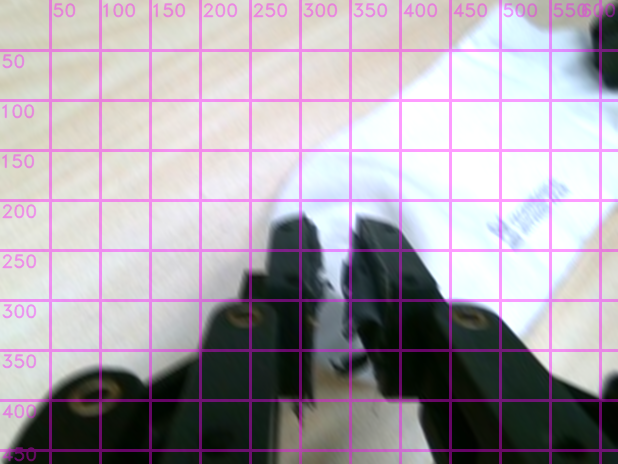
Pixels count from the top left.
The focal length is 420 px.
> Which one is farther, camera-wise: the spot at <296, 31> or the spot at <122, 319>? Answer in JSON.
{"estimate": "spot at <296, 31>"}
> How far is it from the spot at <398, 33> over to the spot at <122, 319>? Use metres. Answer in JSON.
{"estimate_m": 0.155}
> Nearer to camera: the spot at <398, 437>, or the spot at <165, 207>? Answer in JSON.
{"estimate": "spot at <398, 437>"}
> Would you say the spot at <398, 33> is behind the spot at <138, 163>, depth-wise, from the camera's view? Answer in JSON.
{"estimate": true}
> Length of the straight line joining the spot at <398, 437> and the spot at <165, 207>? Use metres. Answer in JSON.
{"estimate_m": 0.091}
